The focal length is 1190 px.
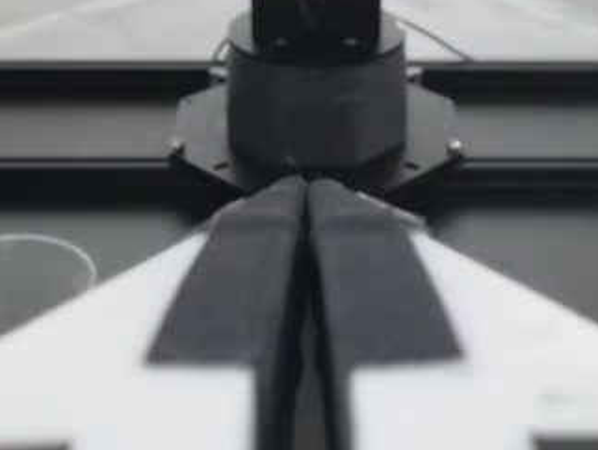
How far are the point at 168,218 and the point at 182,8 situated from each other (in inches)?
11.24

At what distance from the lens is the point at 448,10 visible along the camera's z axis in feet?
3.14

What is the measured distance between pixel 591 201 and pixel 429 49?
243 mm

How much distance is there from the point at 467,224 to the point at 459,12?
29.2 centimetres

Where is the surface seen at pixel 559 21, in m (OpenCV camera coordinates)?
(0.214, -0.167, 0.958)

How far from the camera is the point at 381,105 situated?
72.7cm

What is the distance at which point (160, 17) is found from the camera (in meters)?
0.96

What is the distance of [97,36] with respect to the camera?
38.01 inches

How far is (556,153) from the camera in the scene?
0.80 m

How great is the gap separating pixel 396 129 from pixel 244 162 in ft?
0.32

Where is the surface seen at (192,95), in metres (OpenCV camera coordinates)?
(-0.074, -0.089, 0.817)

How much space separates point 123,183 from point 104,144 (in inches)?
2.50

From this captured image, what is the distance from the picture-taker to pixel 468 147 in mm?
802

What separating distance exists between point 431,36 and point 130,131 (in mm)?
268

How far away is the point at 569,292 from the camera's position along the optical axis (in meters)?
0.66

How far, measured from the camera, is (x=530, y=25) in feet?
3.14

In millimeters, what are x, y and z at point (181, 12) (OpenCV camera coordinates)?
(-96, -173, 958)

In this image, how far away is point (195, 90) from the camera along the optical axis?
2.900 feet
